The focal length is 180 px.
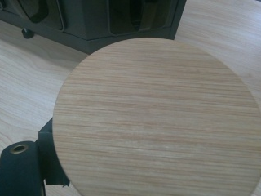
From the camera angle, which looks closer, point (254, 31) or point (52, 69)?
point (52, 69)

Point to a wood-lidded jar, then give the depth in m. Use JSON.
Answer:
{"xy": [159, 118], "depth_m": 0.065}

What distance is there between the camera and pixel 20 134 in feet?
0.644

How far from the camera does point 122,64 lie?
7.4cm

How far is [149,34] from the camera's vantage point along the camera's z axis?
0.248m

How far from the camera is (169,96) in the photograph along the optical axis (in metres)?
0.069

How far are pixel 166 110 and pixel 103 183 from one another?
33 mm

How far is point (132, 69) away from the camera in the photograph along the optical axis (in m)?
0.073

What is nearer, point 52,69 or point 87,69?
point 87,69

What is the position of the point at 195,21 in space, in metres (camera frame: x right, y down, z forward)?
(0.122, -0.144, 0.334)

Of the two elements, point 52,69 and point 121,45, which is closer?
point 121,45

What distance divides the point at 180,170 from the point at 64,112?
46mm

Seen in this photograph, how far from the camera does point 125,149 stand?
61 mm

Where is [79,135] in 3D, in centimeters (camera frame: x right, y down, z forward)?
(-1.8, 1.4, 6.3)

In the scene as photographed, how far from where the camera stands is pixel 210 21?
338 mm

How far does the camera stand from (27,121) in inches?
8.07

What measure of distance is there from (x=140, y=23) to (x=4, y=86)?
0.632 feet

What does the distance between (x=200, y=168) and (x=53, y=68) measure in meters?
0.244
